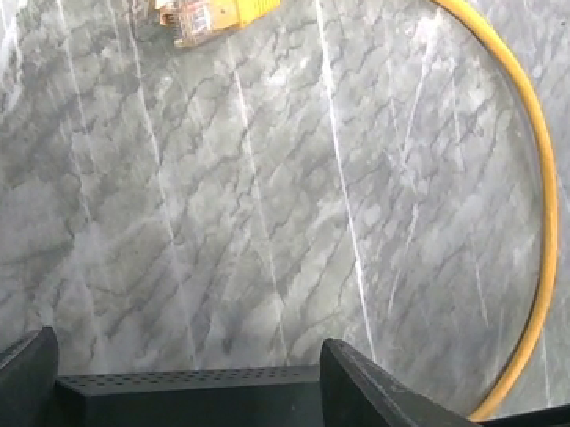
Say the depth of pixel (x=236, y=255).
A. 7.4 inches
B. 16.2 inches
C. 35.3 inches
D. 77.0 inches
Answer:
A
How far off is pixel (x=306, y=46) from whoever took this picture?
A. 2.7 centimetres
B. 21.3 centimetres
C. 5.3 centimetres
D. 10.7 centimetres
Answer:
B
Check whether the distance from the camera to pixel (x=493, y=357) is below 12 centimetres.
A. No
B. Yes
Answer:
A
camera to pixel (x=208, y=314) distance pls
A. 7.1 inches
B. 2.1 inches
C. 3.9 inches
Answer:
A
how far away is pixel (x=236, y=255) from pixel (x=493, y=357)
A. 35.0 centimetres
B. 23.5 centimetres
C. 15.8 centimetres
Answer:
C
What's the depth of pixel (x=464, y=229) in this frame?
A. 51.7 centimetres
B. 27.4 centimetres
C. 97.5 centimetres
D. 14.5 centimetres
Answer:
B
